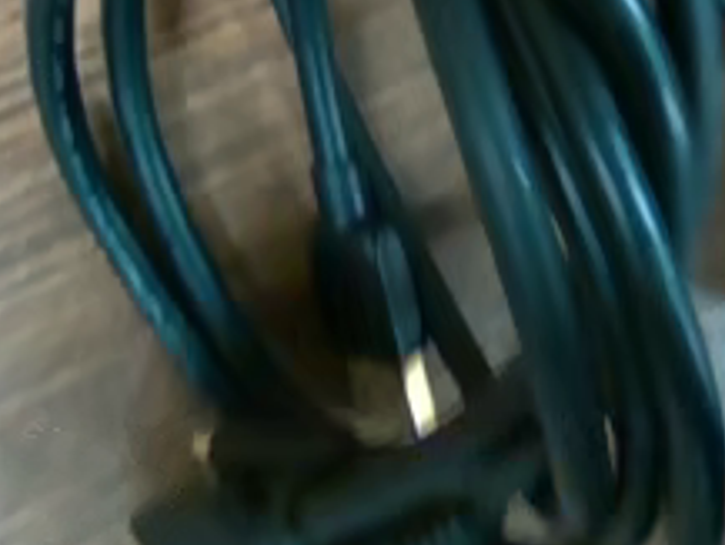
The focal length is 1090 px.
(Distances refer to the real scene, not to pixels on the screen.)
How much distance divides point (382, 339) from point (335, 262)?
0.013m

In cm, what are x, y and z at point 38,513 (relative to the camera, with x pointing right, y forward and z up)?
(-4.5, 15.5, -3.3)

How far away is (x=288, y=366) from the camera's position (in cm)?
16.1

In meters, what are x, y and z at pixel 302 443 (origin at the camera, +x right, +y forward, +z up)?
(-0.008, 0.147, -0.022)

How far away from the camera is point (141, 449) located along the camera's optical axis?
15.8 cm

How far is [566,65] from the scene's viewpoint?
0.335ft

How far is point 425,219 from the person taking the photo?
0.164 meters

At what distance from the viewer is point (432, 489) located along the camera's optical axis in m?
0.133

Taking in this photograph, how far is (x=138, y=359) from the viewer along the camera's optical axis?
156 millimetres

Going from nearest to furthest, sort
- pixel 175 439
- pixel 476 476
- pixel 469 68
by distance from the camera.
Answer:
1. pixel 469 68
2. pixel 476 476
3. pixel 175 439

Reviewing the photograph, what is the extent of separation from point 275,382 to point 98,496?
0.029 m

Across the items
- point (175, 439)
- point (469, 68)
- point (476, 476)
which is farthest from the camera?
point (175, 439)

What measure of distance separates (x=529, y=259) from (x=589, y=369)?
0.014 m

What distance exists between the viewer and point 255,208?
0.157m

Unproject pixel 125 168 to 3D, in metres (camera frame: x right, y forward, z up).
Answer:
(-0.032, 0.149, 0.014)

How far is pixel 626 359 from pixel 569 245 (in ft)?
0.045

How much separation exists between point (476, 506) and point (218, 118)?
63mm

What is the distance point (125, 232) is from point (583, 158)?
0.068 metres

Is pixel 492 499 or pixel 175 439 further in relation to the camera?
pixel 175 439

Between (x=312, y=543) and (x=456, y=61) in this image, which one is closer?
(x=456, y=61)

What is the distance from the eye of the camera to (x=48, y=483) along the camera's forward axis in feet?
0.509

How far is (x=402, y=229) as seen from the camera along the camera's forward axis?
15.8 cm
